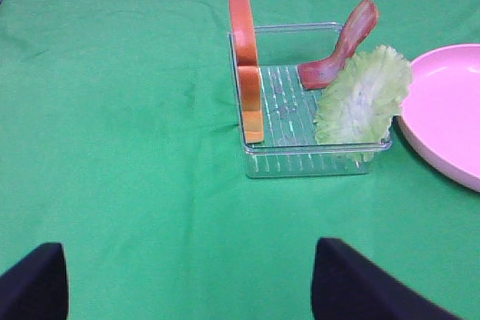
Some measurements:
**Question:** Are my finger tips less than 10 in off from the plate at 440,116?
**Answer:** No

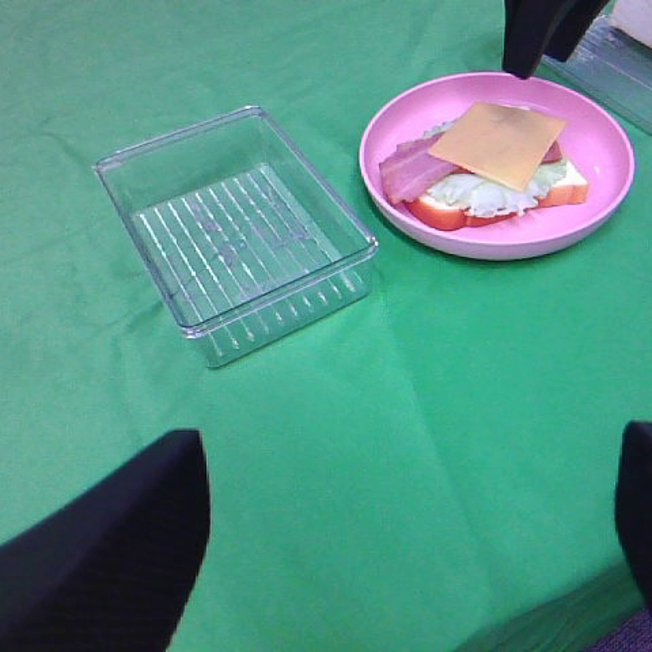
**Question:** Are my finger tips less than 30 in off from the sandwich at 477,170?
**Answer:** Yes

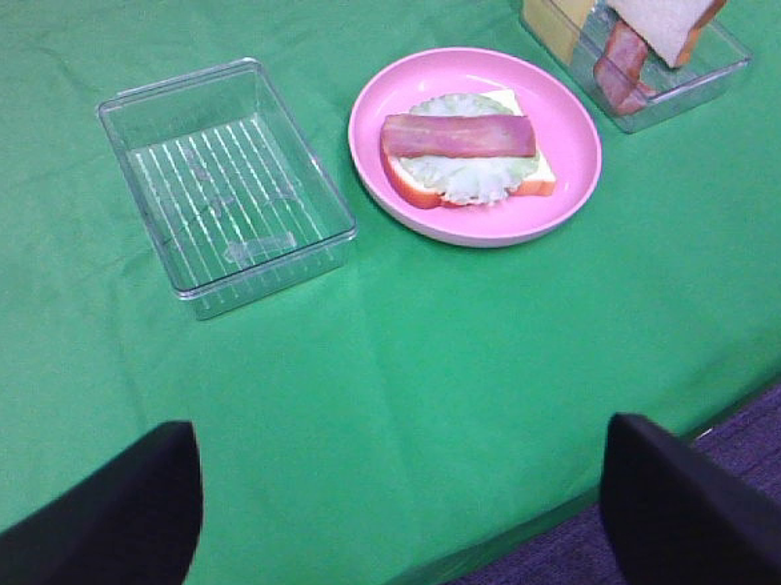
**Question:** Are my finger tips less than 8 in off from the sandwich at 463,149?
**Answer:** No

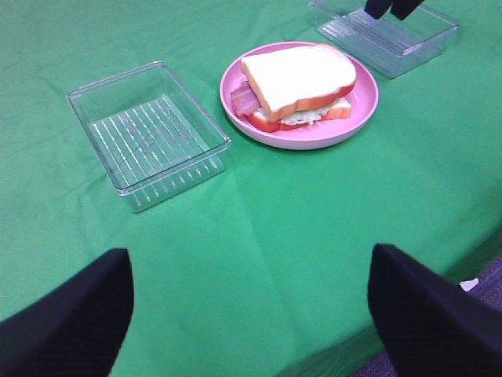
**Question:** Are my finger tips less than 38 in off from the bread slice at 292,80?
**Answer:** Yes

